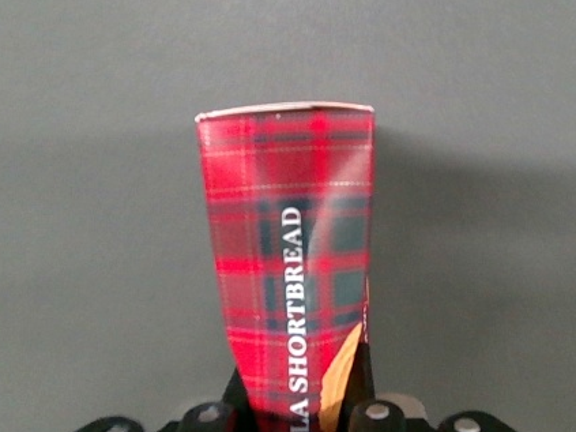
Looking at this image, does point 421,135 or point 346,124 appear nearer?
point 346,124

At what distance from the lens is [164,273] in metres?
0.280

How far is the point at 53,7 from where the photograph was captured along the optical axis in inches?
9.75

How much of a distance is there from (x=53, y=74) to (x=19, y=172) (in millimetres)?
52

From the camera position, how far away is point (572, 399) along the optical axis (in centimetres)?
27.7

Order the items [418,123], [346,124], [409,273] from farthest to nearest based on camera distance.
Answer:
1. [409,273]
2. [418,123]
3. [346,124]

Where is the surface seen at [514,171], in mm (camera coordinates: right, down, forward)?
(110, -22, 246)

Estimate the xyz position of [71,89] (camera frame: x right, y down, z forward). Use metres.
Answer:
(-0.101, -0.060, 0.258)

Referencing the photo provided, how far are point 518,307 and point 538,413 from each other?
66 millimetres

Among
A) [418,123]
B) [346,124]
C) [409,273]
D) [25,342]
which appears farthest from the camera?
[25,342]

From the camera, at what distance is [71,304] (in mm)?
290

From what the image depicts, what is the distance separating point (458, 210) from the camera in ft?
0.835

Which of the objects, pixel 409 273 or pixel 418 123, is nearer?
pixel 418 123

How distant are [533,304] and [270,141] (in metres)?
0.206

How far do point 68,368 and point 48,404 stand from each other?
0.026 metres

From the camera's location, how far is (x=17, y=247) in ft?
0.930

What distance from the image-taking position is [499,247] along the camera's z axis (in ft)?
0.845

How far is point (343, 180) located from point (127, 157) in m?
0.170

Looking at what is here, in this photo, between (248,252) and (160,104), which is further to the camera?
(160,104)

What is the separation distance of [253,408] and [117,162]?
0.169m

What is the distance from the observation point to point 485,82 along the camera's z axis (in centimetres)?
23.6

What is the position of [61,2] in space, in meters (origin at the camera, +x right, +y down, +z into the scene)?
(-0.102, -0.098, 0.247)

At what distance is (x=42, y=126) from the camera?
10.39 inches
